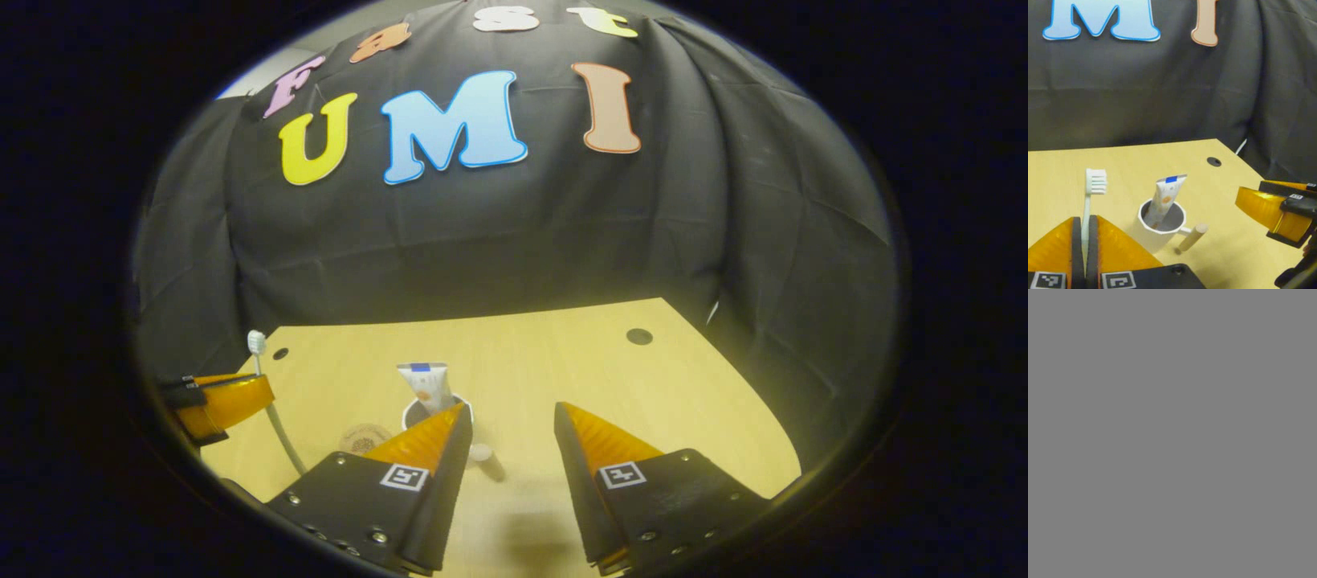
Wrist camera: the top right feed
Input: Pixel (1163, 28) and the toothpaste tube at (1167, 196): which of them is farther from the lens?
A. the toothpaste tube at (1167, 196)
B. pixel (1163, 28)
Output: B.
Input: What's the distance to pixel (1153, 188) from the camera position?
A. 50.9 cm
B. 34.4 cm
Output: A.
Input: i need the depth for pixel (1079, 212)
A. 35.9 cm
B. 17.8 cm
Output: A.
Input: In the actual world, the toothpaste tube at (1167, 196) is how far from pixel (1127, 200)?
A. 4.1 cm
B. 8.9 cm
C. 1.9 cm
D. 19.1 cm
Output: D.
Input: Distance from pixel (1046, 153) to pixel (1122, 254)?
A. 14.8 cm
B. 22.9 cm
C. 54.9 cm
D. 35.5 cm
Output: C.
